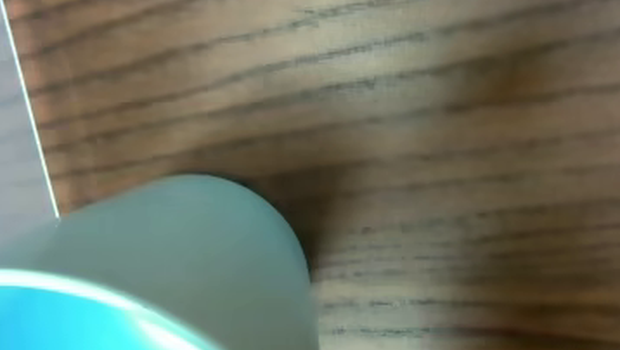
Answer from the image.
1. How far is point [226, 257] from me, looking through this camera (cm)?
Somewhere near 9.8 cm.
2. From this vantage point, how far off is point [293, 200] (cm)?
The camera is 14.9 cm from point [293, 200].
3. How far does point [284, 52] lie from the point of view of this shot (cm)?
The camera is 13.9 cm from point [284, 52].
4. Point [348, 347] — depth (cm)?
Approximately 15.7 cm.
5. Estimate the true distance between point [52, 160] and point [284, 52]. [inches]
Straight line: 3.0 in.
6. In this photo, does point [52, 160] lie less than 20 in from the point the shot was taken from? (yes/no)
Yes
